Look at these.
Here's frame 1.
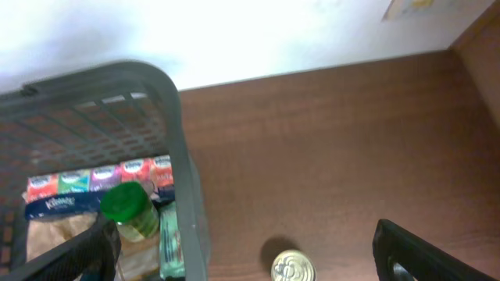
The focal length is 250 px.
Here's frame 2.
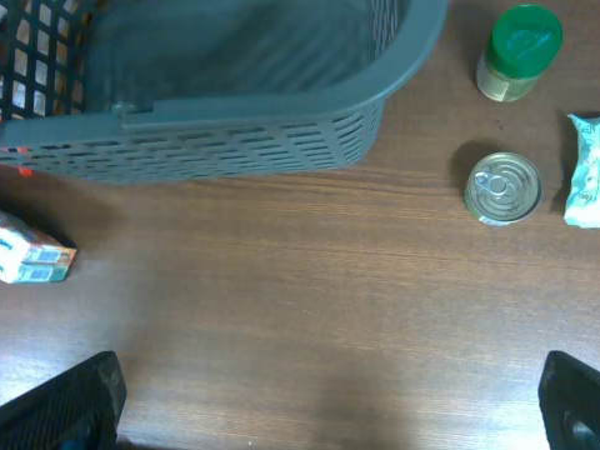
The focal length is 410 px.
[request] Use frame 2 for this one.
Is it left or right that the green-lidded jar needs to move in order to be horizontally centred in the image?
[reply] left
